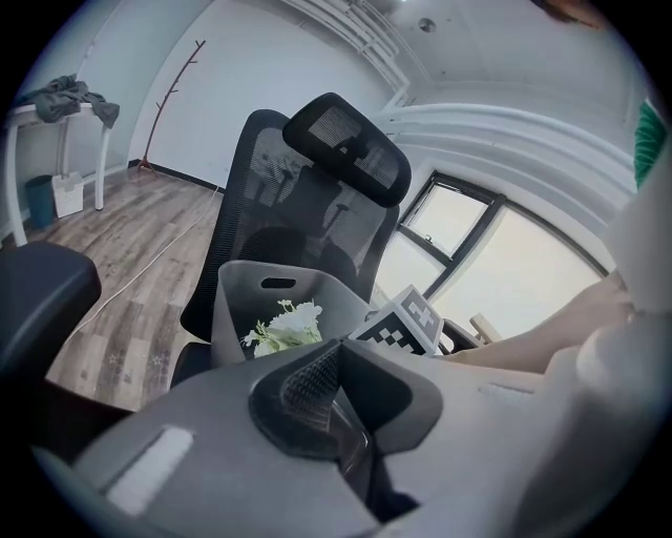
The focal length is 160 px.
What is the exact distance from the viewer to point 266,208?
307 mm

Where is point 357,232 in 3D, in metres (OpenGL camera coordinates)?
(0.058, 0.090, -0.442)

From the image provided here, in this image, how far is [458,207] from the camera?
4.789 feet

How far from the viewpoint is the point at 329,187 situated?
14.72 inches

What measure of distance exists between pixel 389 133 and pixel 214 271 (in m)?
2.610

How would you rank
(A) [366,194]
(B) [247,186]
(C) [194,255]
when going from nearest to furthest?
1. (B) [247,186]
2. (A) [366,194]
3. (C) [194,255]

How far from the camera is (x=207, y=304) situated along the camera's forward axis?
0.827 feet

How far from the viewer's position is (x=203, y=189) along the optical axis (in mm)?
1621

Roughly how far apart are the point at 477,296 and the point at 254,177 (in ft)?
5.871

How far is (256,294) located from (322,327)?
0.183 m

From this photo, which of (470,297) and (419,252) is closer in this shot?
(470,297)

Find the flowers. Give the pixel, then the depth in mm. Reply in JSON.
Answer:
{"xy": [282, 326], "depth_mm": 230}

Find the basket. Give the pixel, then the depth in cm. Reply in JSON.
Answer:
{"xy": [242, 289], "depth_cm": 23.8}

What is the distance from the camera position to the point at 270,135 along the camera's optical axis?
279 mm

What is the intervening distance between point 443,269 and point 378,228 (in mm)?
1386

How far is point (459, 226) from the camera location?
143.3cm

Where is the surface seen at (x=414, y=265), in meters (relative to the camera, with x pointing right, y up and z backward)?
(0.898, -0.010, -1.740)

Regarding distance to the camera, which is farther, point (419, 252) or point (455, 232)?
point (419, 252)

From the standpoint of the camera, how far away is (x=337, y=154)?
13.33 inches
